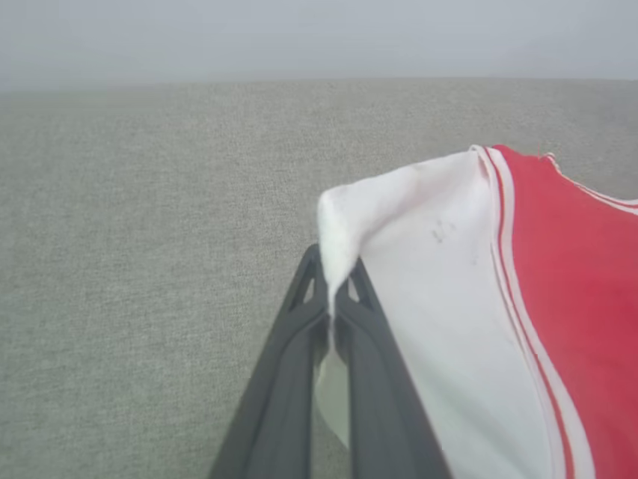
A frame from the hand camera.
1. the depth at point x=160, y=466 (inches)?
6.1in
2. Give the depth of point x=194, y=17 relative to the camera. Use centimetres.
40.8cm
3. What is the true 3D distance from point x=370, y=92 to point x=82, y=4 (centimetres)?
31.9cm
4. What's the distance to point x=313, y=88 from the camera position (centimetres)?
32.8cm
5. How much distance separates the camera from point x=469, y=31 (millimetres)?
475mm
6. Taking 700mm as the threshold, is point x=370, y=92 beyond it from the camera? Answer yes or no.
No
